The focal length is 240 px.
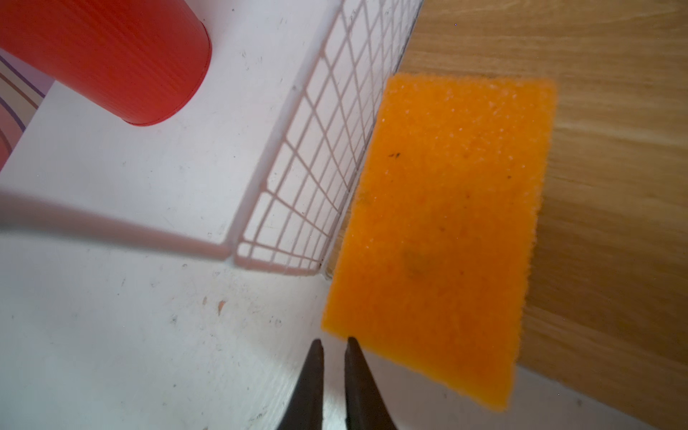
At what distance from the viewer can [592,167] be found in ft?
0.337

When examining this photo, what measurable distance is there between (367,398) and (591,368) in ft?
0.296

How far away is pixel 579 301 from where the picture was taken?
94mm

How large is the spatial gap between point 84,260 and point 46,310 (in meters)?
0.046

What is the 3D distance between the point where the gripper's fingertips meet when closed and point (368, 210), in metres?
0.057

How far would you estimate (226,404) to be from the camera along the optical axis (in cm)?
13.3

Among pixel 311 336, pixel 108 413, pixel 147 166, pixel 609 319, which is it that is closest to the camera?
pixel 609 319

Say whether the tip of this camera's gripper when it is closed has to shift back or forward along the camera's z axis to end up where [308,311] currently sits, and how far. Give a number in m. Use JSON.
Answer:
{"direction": "forward", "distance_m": 0.039}

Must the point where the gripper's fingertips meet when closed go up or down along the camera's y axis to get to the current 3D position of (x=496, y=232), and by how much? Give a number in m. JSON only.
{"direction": "up", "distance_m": 0.044}

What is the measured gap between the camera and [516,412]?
101mm

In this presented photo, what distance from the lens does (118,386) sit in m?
0.153

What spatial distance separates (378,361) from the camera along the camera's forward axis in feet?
0.389

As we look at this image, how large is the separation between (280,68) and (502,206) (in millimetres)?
167

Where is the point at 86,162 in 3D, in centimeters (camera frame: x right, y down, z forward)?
(-21.7, -4.3, 21.4)

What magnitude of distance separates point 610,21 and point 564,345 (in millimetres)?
142

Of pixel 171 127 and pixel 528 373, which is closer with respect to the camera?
pixel 528 373

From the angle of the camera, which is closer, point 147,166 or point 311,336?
point 311,336

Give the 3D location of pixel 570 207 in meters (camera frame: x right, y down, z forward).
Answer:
(0.101, -0.002, 0.101)

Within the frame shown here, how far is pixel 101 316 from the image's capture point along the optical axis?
0.170 meters

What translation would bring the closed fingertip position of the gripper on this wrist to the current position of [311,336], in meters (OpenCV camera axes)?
(-0.009, 0.011, 0.035)

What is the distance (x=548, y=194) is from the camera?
10.5cm

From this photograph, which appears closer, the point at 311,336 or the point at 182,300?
the point at 311,336

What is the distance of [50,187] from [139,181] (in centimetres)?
10.9

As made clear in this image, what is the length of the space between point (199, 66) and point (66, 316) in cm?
20.4

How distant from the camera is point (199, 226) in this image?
166mm

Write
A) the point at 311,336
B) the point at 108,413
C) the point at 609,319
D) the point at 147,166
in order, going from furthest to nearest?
1. the point at 147,166
2. the point at 108,413
3. the point at 311,336
4. the point at 609,319

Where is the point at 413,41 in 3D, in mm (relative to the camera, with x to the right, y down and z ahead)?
(48, -94, 140)
